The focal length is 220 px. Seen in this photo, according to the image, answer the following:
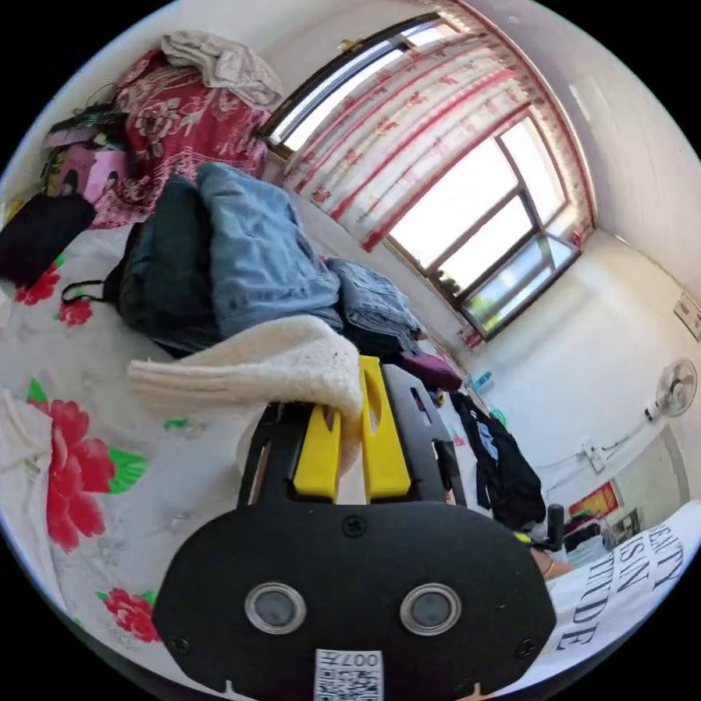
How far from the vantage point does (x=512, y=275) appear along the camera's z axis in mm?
2044

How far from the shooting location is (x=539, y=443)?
1447mm

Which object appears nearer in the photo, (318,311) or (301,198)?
(318,311)

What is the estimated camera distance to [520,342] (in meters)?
1.94

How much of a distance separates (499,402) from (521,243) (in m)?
1.81

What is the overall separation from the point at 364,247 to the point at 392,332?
1.33 meters

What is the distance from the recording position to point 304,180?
1.34m

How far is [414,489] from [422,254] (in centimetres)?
232.5

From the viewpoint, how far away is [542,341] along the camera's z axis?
173.2 cm

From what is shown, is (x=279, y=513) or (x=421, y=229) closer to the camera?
(x=279, y=513)

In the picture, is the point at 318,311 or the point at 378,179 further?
the point at 378,179

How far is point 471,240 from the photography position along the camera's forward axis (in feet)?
6.31

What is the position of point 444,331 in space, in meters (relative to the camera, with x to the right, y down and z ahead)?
(1.033, -0.215, 2.282)

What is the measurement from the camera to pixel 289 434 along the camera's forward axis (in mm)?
75

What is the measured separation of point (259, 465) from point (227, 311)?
8.57 inches

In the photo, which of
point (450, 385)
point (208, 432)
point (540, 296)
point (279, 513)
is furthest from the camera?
point (540, 296)

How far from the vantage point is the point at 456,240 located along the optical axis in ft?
6.27

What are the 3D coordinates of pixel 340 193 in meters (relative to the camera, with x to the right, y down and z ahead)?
(-0.084, -1.182, 1.425)

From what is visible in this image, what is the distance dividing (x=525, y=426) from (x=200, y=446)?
2409 mm

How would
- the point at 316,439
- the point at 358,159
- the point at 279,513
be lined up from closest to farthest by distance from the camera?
the point at 279,513 < the point at 316,439 < the point at 358,159

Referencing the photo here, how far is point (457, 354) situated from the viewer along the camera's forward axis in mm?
2410

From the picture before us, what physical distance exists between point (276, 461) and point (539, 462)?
7.819 feet

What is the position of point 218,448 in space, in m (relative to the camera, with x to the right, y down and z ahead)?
(-0.235, 0.171, 0.327)
